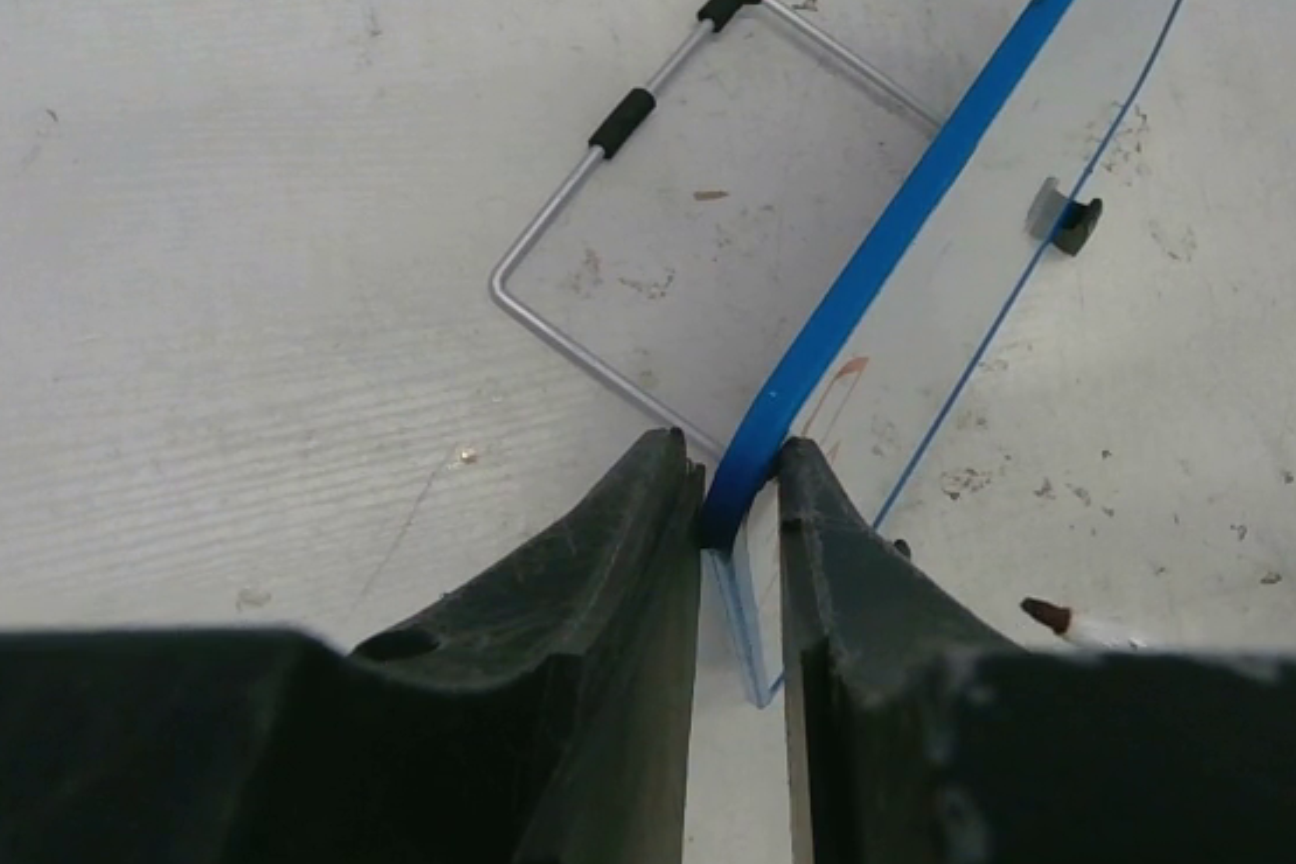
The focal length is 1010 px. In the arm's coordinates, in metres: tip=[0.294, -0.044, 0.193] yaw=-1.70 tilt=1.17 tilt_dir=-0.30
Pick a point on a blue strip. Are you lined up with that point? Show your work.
Blue strip: at (748, 458)
Where the gripper would land if it went straight down: (733, 457)
Offset right in the image ~ -0.004 m
Offset up in the image ~ -0.002 m
Image right, in the arm's axes = (cos(yaw), sin(yaw)) = (cos(-1.70), sin(-1.70)) = (-0.129, -0.992)
Image up, in the arm's axes = (-sin(yaw), cos(yaw)) = (0.992, -0.129)
Move = offset right * image right + offset up * image up = -0.004 * (-0.129, -0.992) + (-0.002) * (0.992, -0.129) = (-0.001, 0.004) m
Goal = tip + move = (0.294, -0.044) + (-0.001, 0.004) = (0.293, -0.040) m
Distance to move = sqrt((-0.001)**2 + 0.004**2) = 0.004 m
Lined up (within 0.02 m)? 0.004 < 0.02, so yes
